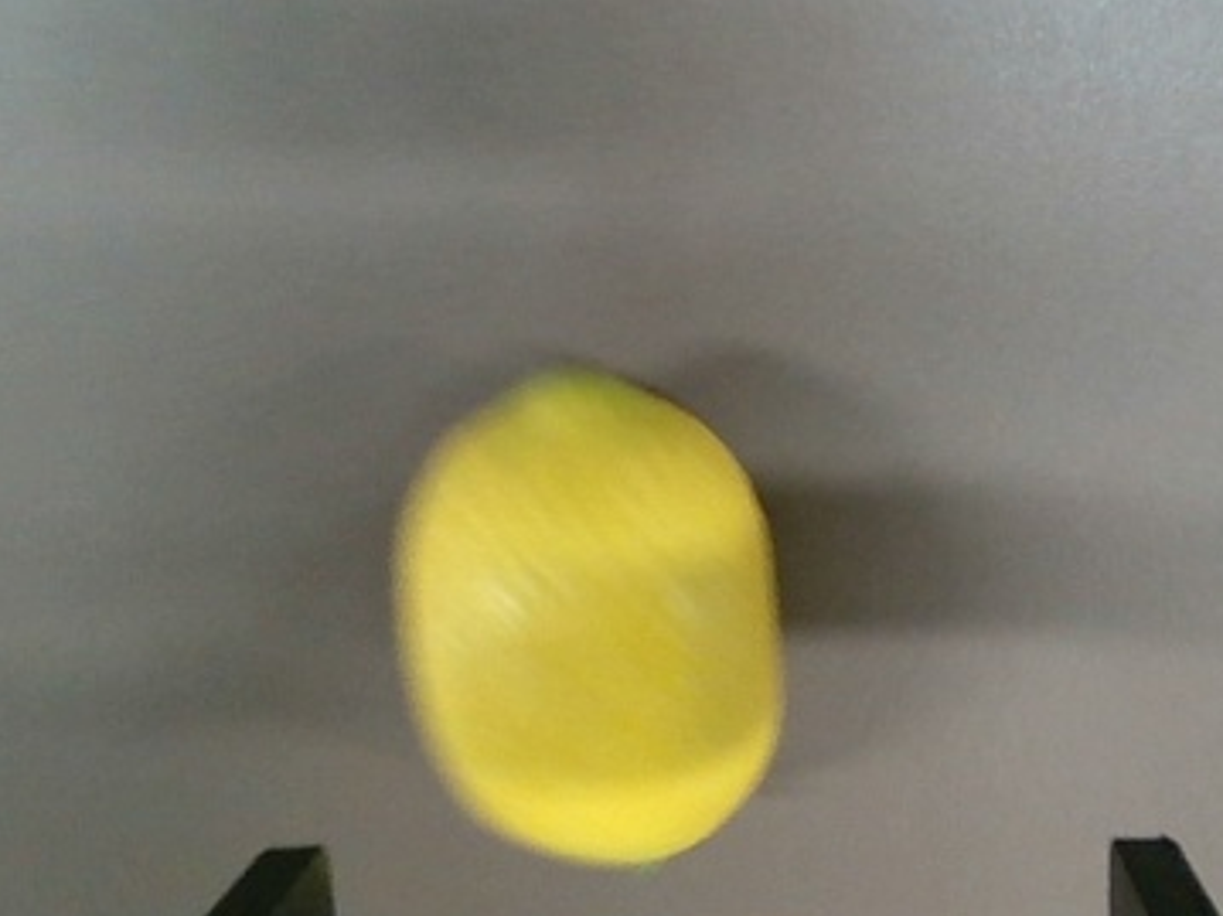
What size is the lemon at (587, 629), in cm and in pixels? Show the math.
Physical size ≈ 8.2 cm
Opposite edges: (567, 373), (607, 861)
Size in the image = sqrt((607 - 567)^2 + (861 - 373)^2) = 490 px
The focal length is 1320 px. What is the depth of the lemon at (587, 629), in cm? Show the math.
Depth = focal length * physical size / size in the image = 1320 * 8.2 / 490 = 22.1 cm
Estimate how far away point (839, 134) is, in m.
0.231
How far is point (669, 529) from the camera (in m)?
0.208
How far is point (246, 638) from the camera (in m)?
0.265
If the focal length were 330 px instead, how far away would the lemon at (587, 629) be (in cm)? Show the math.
Depth = focal length * physical size / size in the image = 330 * 8.2 / 490 = 5.5 cm
